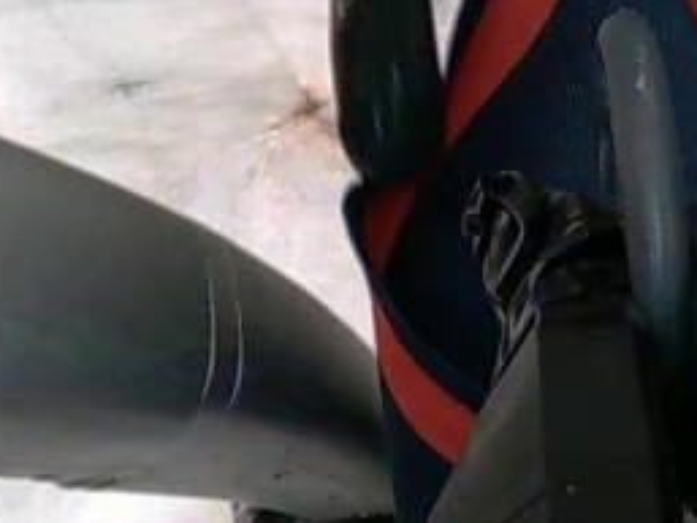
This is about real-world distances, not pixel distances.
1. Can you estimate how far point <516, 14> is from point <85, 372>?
About 19.0 cm
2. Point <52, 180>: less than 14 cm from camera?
No
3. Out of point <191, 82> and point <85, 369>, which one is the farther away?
Point <191, 82>
